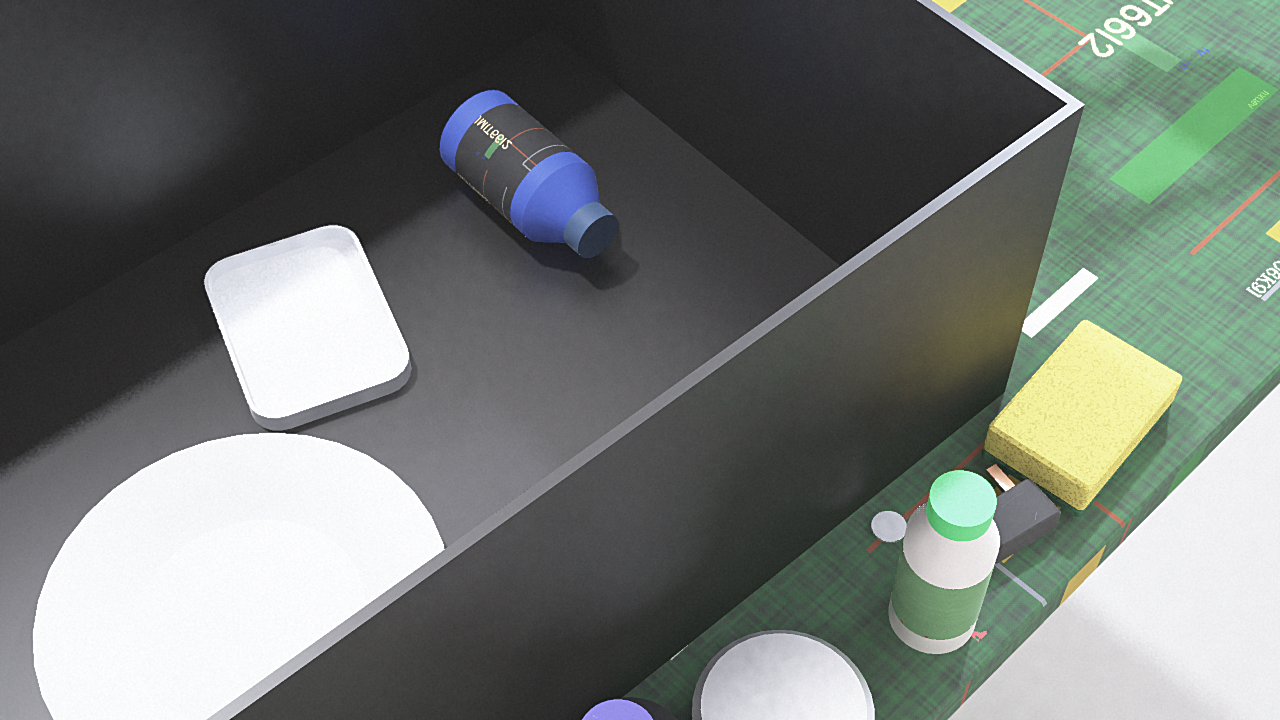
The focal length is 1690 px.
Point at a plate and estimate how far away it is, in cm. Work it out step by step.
Position in the image: (219, 574)
Opposite edges: (40, 689), (367, 456)
Size in the image = sqrt((367 - 40)^2 + (689 - 456)^2) = 402 px
Physical size ≈ 19.5 cm
Distance = focal length * physical size / size in the image = 1690 * 19.5 / 402 = 82.0 cm
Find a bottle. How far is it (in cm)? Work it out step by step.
Position in the image: (527, 174)
Opposite edges: (455, 111), (608, 244)
Size in the image = sqrt((608 - 455)^2 + (244 - 111)^2) = 203 px
Physical size ≈ 12.2 cm
Distance = focal length * physical size / size in the image = 1690 * 12.2 / 203 = 101.6 cm
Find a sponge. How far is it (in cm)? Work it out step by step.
Position in the image: (1081, 417)
Opposite edges: (1033, 376), (1130, 456)
Size in the image = sqrt((1130 - 1033)^2 + (456 - 376)^2) = 126 px
Physical size ≈ 6.5 cm
Distance = focal length * physical size / size in the image = 1690 * 6.5 / 126 = 87.2 cm
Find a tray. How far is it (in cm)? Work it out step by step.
Position in the image: (307, 327)
Opposite edges: (229, 354), (383, 298)
Size in the image = sqrt((383 - 229)^2 + (354 - 298)^2) = 164 px
Physical size ≈ 9.2 cm
Distance = focal length * physical size / size in the image = 1690 * 9.2 / 164 = 94.8 cm
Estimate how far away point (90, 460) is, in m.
0.91
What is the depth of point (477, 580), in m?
0.64
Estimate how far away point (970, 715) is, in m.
1.59
